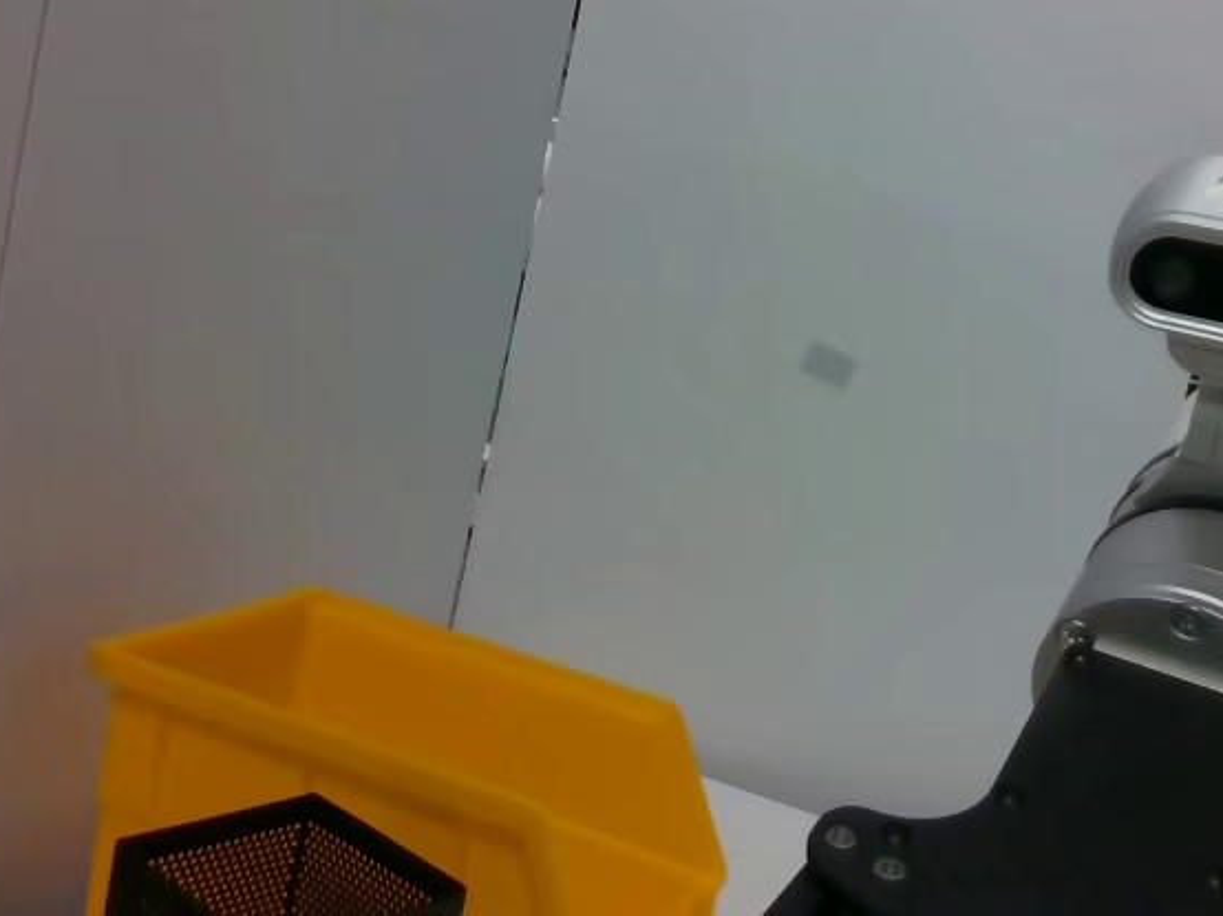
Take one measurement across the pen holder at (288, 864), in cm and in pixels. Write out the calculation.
True size ≈ 8.5 cm
Opposite edges: (113, 855), (416, 855)
Size in pixels = 416 - 113 = 303 px
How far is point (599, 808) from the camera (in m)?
0.552
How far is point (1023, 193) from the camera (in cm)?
77.4
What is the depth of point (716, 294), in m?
0.810
